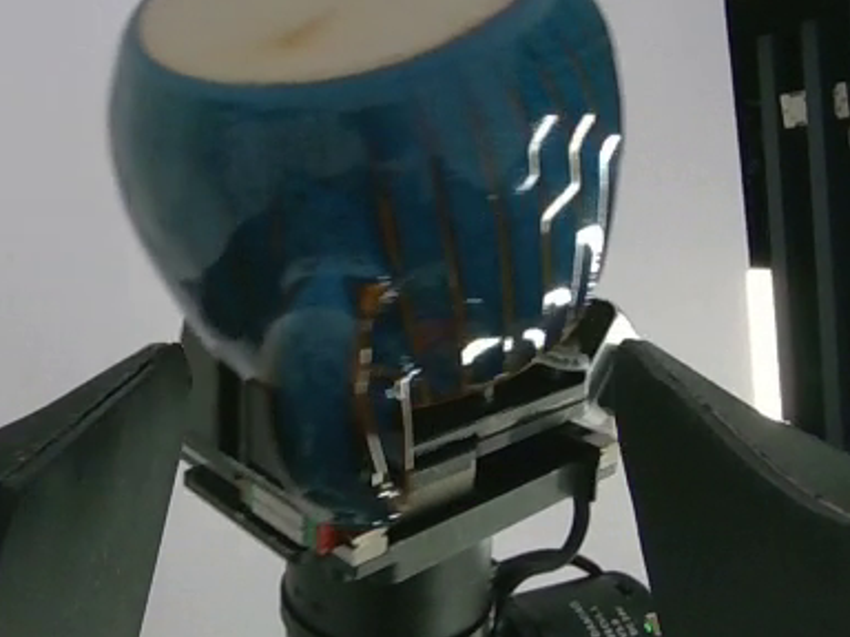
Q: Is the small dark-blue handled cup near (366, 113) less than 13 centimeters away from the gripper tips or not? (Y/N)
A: Y
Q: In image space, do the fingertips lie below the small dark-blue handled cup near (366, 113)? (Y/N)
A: Y
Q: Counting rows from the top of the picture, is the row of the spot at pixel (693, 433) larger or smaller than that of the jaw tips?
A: larger
